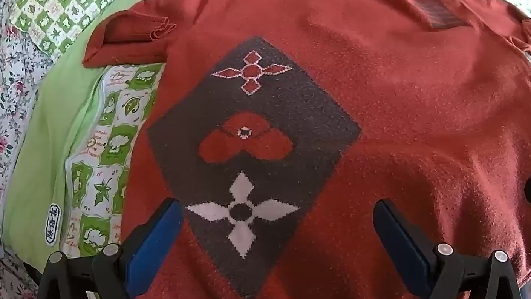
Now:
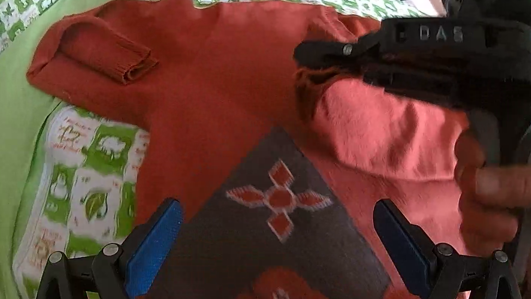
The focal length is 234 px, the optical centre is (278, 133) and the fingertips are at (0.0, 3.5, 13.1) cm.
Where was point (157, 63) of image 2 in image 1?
[173, 26]
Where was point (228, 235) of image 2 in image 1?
[211, 96]
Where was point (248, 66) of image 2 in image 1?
[236, 9]
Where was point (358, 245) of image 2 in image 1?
[319, 96]
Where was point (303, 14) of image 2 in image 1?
out of view
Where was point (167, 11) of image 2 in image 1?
out of view
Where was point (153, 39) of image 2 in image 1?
[169, 14]
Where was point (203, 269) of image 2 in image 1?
[191, 118]
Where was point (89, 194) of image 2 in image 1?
[128, 101]
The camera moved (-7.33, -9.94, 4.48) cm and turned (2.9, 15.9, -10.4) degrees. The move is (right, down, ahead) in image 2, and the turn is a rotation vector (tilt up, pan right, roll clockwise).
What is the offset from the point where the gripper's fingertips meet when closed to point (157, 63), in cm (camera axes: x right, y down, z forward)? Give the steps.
Same point in image 1: (173, 26)
Lens distortion: too large to triangulate
Depth by eye ≈ 19.3 cm
Right of the camera ≈ -11.4 cm
Down from the camera ≈ -6.6 cm
Offset = (right, down, depth) − fingertips = (-11.4, -6.6, 19.3) − (0.0, 3.5, 13.1) = (-11.4, -10.1, 6.2) cm
Is that point where the fingertips would close? no
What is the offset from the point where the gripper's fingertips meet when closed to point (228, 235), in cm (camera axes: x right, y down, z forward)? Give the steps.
Same point in image 1: (211, 96)
Lens distortion: small
With the camera's turn undone = (211, 96) rotated by (-2.9, -15.9, 10.4) degrees = (142, 85)
Parallax in y = 85 − 235 = -150 px
Pixels from centre = 85 − 133 = -48 px
Depth = (focal length × move down − pixels from centre × move ahead) / parallax = (234 × (-9.94) − (-48) × 4.48) / (-150) = (-2325.96 − (-215.04)) / (-150) = -2110.92 / (-150) = 14.1 cm
Right of the camera ≈ -3.2 cm
Down from the camera ≈ 6.7 cm
Offset = (right, down, depth) − fingertips = (-3.2, 6.7, 14.1) − (0.0, 3.5, 13.1) = (-3.2, 3.2, 1.0) cm
Is that point where the fingertips would close? no
